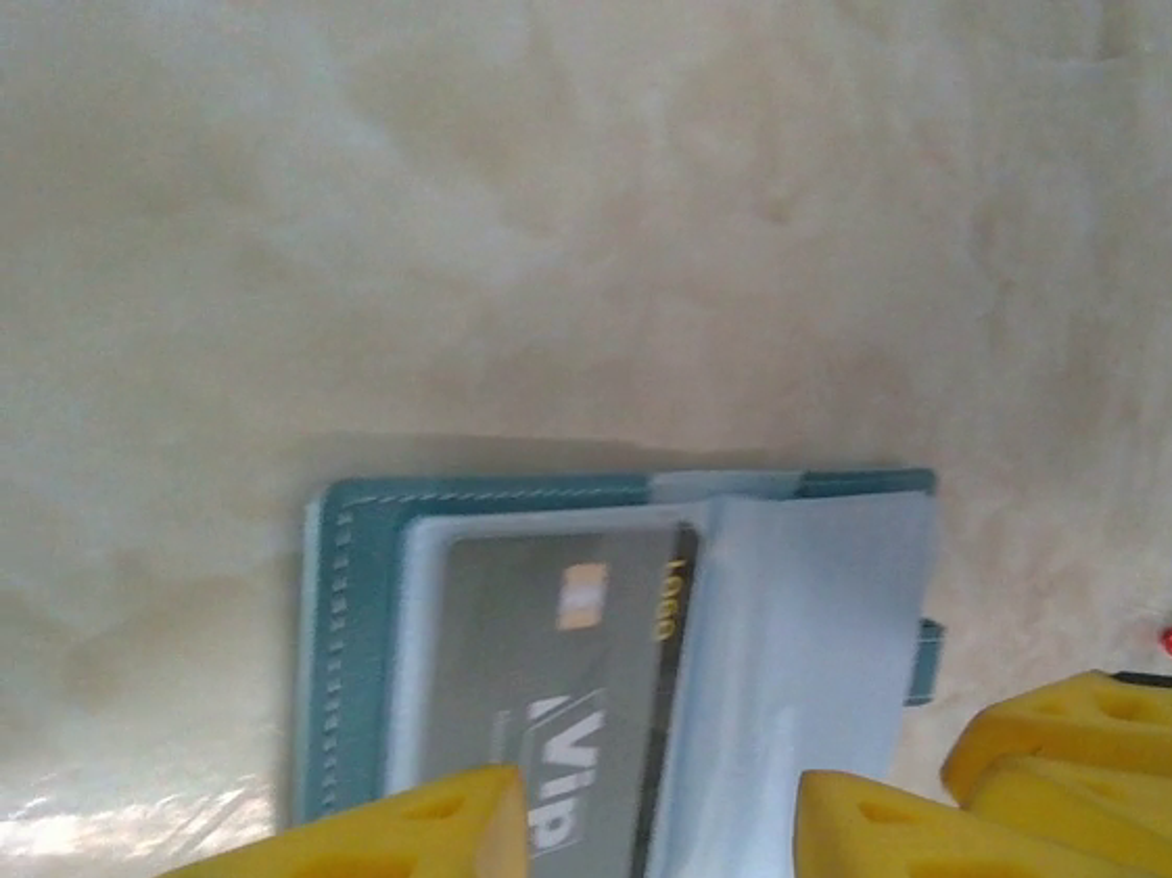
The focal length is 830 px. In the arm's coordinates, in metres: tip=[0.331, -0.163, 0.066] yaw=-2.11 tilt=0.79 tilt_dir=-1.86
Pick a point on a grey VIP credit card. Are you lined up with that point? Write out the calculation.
Grey VIP credit card: at (558, 649)
Where the gripper would land if lowered straight down: (457, 678)
Error right in the image ≈ 0.018 m
Error up in the image ≈ -0.001 m
Image right, in the arm's axes = (cos(yaw), sin(yaw)) = (cos(-2.11), sin(-2.11)) = (-0.513, -0.858)
Image up, in the arm's axes = (-sin(yaw), cos(yaw)) = (0.858, -0.513)
Move = error right × image right + error up × image up = 0.018 × (-0.513, -0.858) + (-0.001) × (0.858, -0.513) = (-0.010, -0.015) m
Goal = tip + move = (0.331, -0.163) + (-0.010, -0.015) = (0.321, -0.178) m
Length of the move = √((-0.010)² + (-0.015)²) = 0.018 m
Lined up (within 0.02 m)? 0.018 < 0.02, so yes
